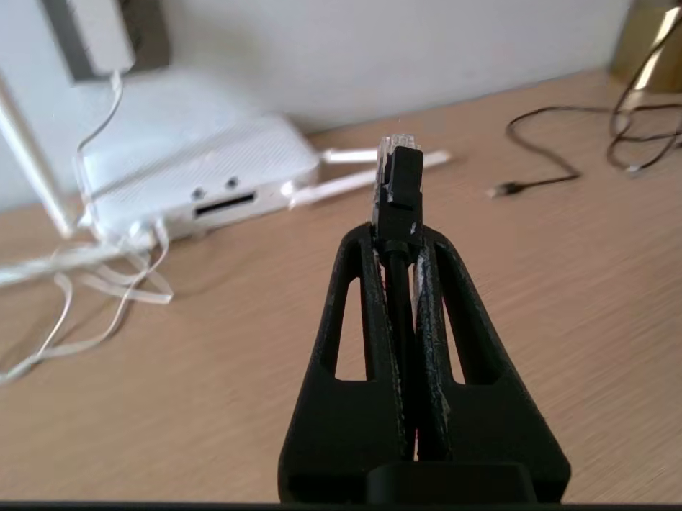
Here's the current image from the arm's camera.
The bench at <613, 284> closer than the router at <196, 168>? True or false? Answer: true
